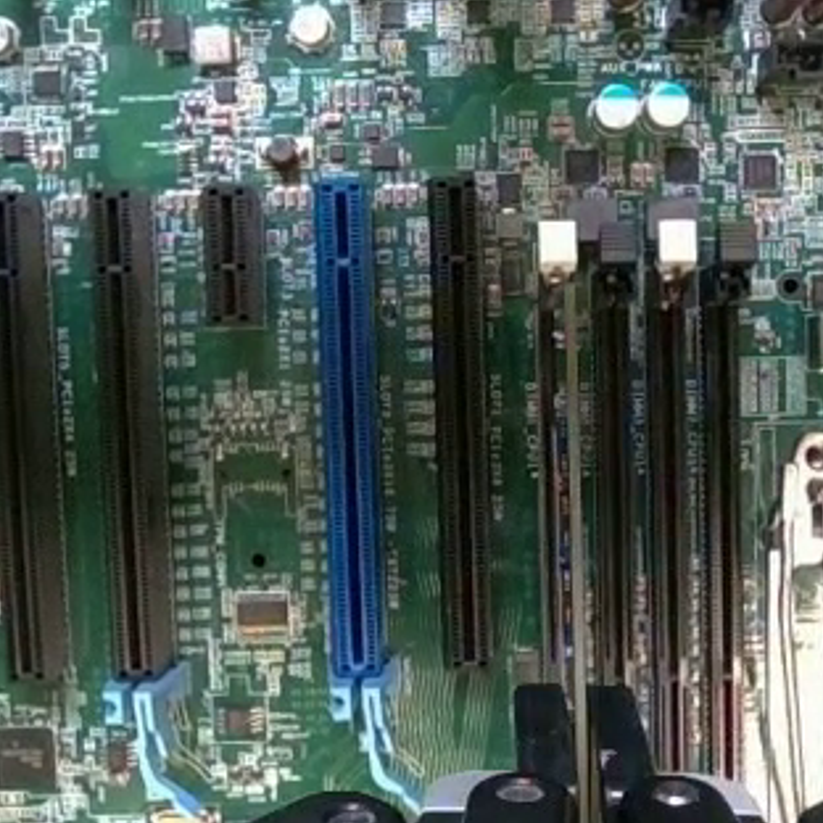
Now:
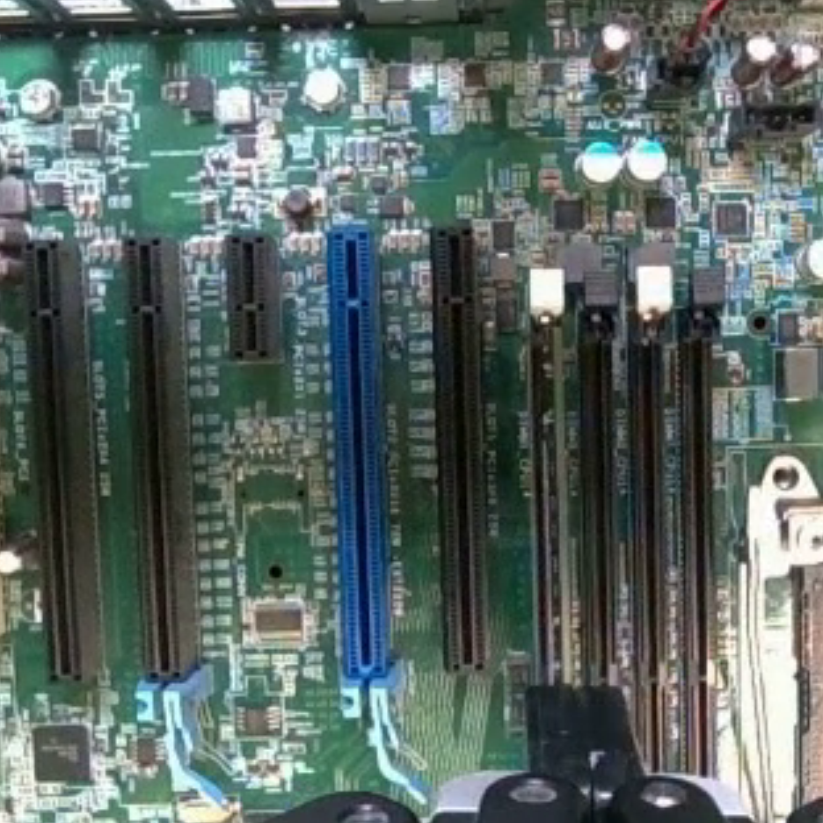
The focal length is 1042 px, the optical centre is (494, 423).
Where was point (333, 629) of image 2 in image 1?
[322, 622]
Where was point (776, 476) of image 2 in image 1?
[809, 454]
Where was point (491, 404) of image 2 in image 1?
[496, 375]
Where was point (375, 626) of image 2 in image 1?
[368, 620]
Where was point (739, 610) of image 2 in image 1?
[768, 602]
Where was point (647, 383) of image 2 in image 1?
[667, 352]
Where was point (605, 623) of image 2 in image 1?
[621, 617]
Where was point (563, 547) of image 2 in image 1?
[575, 533]
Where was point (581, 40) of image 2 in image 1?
out of view
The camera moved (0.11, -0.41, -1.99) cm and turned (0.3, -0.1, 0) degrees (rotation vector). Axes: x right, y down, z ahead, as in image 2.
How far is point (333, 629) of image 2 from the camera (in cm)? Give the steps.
Match in image 1: (322, 622)
Lens distortion: small
With the camera's turn undone = (322, 622) rotated by (-0.3, 0.1, 0) degrees = (324, 628)
Disparity in x = 324 - 333 = -9 px, too small to triangulate
Estimated depth ≈ 22.0 cm
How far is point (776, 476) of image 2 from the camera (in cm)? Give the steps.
Match in image 1: (809, 454)
Lens distortion: small
With the camera's turn undone = (809, 454) rotated by (-0.3, 0.1, 0) degrees = (811, 459)
Disparity in x = 811 - 776 = 35 px
Pixels from centre = 811 - 494 = 317 px
Depth = (focal length · move right - pixels from centre · move ahead) / disparity = (1042 · 0.11 - 317 · (-1.99)) / 35 = (114.62 - (-630.83)) / 35 = 745.45 / 35 = 21.3 cm
